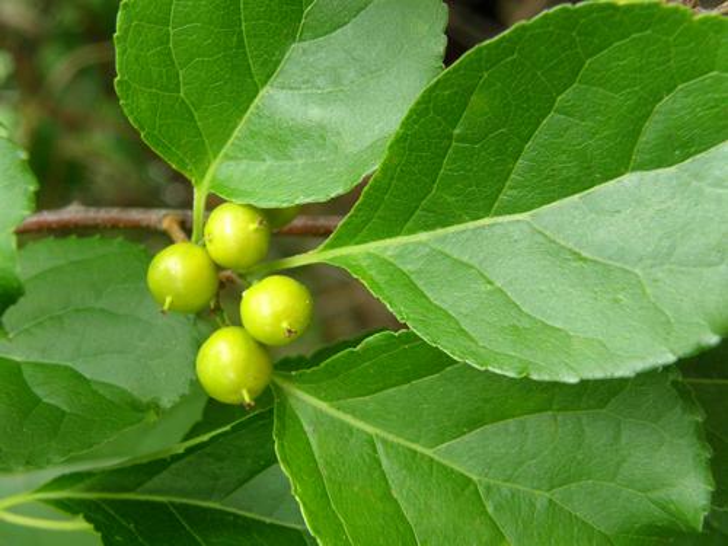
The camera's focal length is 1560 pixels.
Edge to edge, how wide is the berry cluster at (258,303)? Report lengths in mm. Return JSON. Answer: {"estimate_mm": 20}
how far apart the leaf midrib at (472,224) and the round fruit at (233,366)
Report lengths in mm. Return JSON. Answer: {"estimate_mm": 27}
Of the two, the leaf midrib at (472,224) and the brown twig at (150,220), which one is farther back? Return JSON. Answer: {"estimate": "brown twig"}
